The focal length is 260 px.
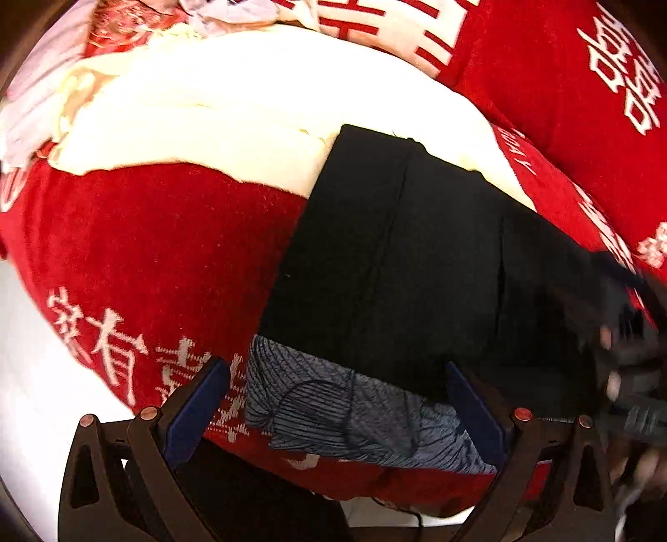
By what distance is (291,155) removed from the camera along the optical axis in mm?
150

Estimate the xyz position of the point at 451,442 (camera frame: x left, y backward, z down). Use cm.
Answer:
(-5.9, -10.3, 8.0)

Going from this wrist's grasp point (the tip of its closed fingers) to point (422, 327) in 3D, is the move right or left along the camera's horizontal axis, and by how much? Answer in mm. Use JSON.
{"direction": "right", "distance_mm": 40}

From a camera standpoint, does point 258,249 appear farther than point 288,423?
Yes

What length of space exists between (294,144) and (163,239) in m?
0.104

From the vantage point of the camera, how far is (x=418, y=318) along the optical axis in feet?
0.375

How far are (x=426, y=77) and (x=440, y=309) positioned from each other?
0.403 meters

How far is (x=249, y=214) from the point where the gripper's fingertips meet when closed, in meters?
0.087

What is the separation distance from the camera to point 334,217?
12.6cm

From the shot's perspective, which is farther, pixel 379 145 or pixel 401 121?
pixel 401 121

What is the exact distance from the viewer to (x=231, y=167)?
0.137 metres

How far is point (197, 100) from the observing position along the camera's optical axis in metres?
0.146

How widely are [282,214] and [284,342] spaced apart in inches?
2.70

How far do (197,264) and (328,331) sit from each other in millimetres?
77

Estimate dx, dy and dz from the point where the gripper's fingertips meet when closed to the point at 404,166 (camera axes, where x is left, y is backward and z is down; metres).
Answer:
(-0.041, -0.009, -0.106)

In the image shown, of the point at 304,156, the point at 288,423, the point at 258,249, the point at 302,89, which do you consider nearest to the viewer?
the point at 288,423

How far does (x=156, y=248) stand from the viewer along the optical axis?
4.75 inches

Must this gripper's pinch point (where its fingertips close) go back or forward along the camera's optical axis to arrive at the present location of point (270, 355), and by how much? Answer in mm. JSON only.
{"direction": "back", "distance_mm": 24}

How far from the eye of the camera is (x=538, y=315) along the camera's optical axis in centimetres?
12.4

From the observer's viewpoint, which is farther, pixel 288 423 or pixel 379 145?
pixel 379 145

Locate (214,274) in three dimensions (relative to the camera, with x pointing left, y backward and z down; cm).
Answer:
(6.2, -12.2, -0.5)

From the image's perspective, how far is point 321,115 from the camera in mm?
172

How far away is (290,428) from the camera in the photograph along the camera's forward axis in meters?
0.107

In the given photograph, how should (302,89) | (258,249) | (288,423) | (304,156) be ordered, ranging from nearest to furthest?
(288,423) → (258,249) → (304,156) → (302,89)

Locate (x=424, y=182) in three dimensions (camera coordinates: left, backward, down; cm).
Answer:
(-5.3, -13.8, -6.0)

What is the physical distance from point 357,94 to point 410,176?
14.2 centimetres

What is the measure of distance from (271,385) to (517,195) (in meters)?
0.275
